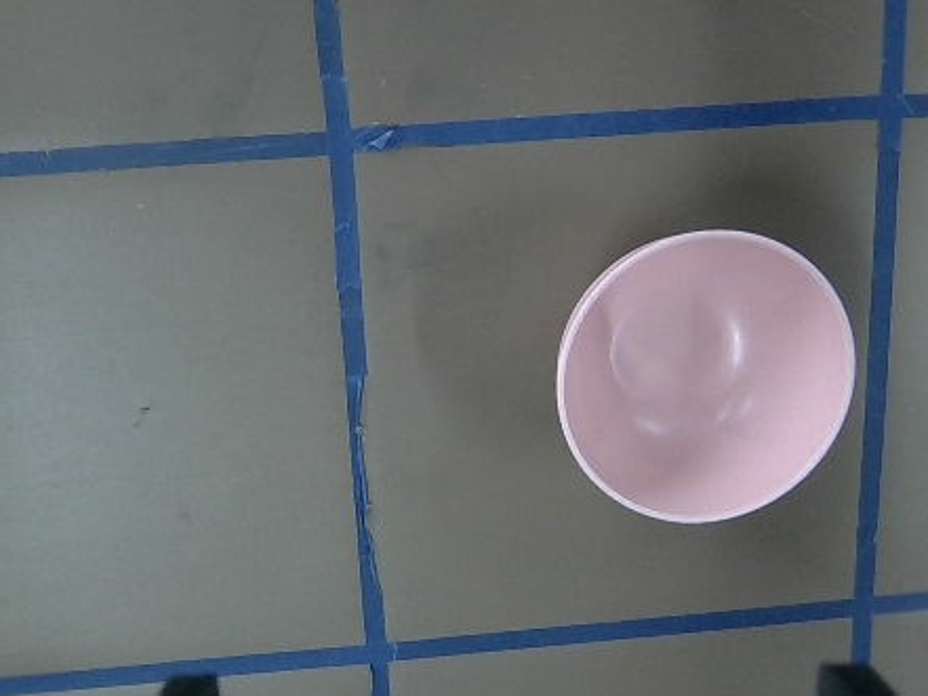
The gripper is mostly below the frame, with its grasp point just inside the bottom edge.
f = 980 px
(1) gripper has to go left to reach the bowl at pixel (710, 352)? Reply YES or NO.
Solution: NO
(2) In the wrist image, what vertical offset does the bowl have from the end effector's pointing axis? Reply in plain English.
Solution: On the wrist cam picture, the bowl is away from where the fingers aim, vertically, by 2.4 centimeters up.
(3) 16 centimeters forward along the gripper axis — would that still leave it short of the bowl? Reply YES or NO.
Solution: YES
